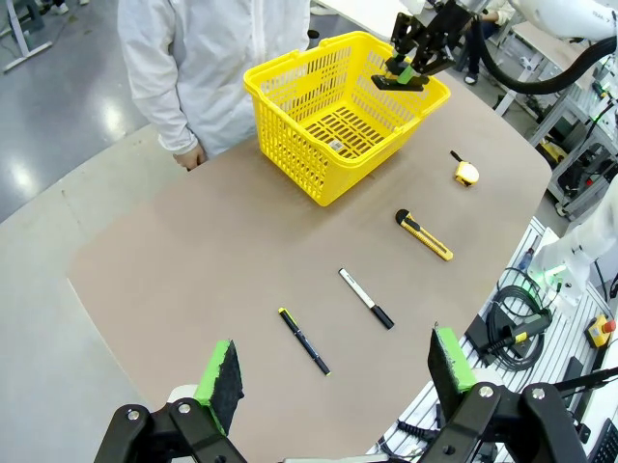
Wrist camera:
Q1. Pixel 45,27 is less than 140 cm from camera, true?
Options: Yes | No
A1. No

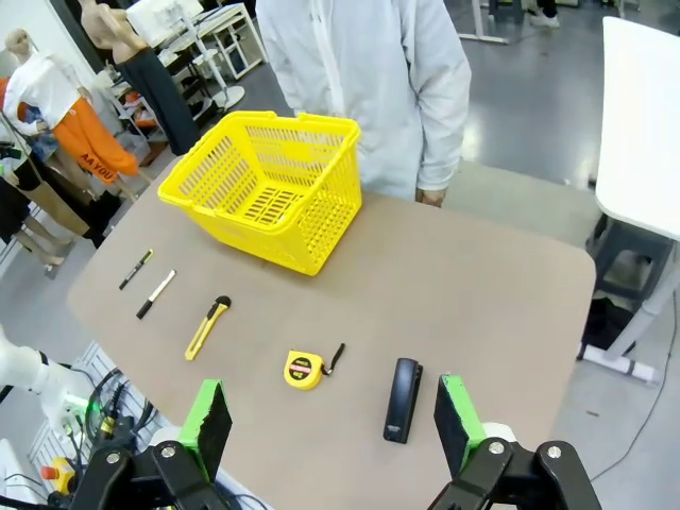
Q2. Pixel 193,43 is less than 200 cm from camera, true?
Options: No | Yes
A2. No

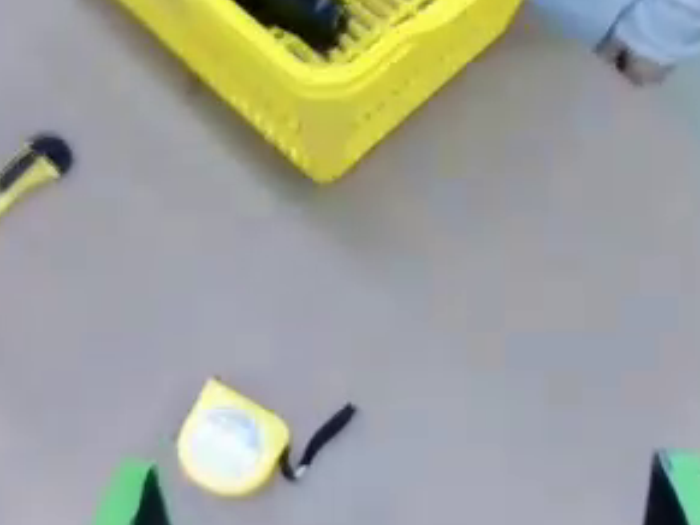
Q3. The tape measure located at 234,444 is less than 100 cm from camera, true?
Options: No | Yes
A3. Yes

